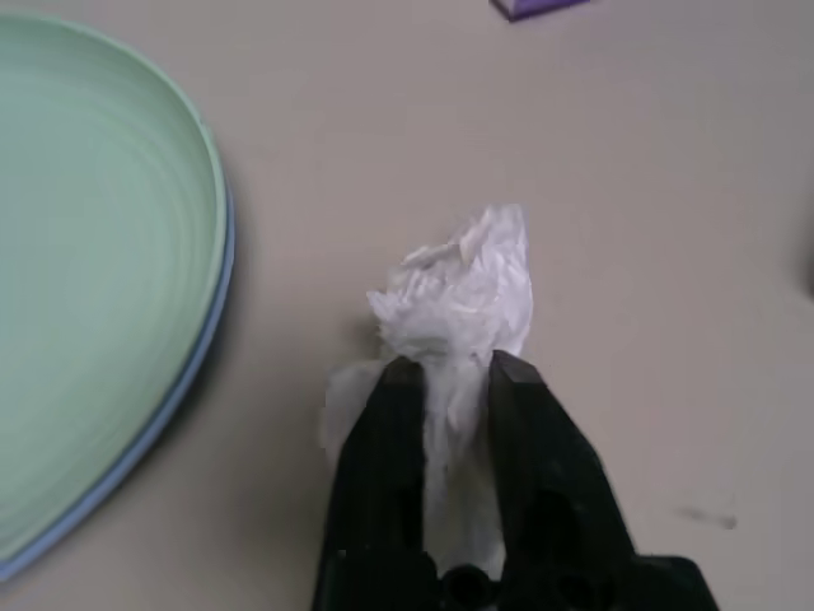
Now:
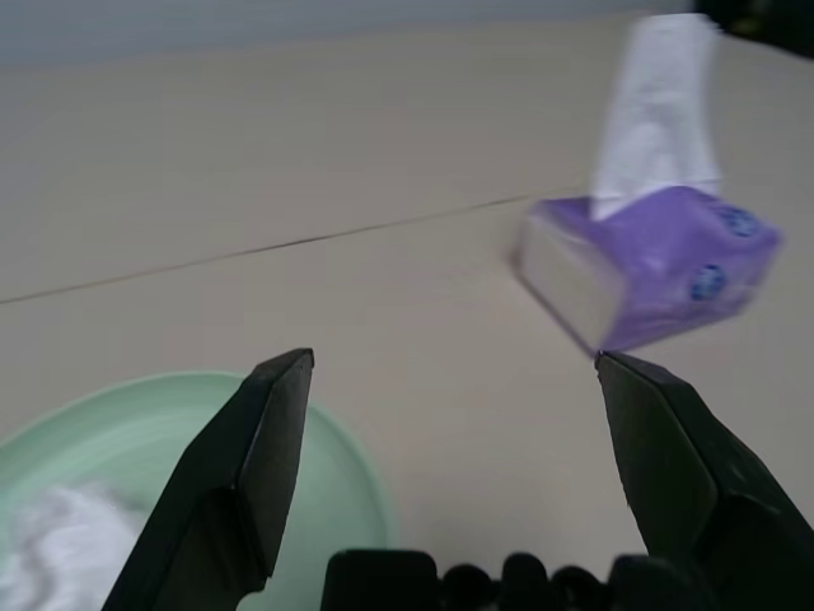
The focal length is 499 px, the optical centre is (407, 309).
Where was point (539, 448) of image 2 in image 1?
[430, 122]
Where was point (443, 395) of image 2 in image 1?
[310, 70]
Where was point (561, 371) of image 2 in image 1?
[463, 38]
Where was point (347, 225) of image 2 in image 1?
out of view
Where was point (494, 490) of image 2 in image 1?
[370, 168]
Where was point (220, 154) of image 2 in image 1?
out of view
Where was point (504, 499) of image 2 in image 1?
[382, 177]
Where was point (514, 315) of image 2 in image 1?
out of view
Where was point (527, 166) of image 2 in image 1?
out of view
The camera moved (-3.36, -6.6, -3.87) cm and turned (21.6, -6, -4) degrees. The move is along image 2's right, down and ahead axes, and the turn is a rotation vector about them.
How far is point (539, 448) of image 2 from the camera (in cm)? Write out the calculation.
In image 1: (430, 122)
Lens distortion: small
Corrected for the turn = (430, 122) rotated by (-21.6, 6, 4) degrees = (486, 321)
Parallax in y = 321 − 448 = -127 px
Pixels from centre = 321 − 309 = 12 px
Depth = (focal length × move down − pixels from centre × move ahead) ÷ parallax = (499 × (-6.6) − 12 × (-3.87)) ÷ (-127) = (-3293.4 − (-46.44)) ÷ (-127) = -3246.96 ÷ (-127) = 25.6 cm
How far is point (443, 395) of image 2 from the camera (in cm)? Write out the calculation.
In image 1: (310, 70)
Lens distortion: small
Corrected for the turn = (310, 70) rotated by (-21.6, 6, 4) degrees = (379, 272)
Parallax in y = 272 − 395 = -123 px
Pixels from centre = 272 − 309 = -37 px
Depth = (focal length × move down − pixels from centre × move ahead) ÷ parallax = (499 × (-6.6) − (-37) × (-3.87)) ÷ (-123) = (-3293.4 − 143.19) ÷ (-123) = -3436.59 ÷ (-123) = 27.9 cm
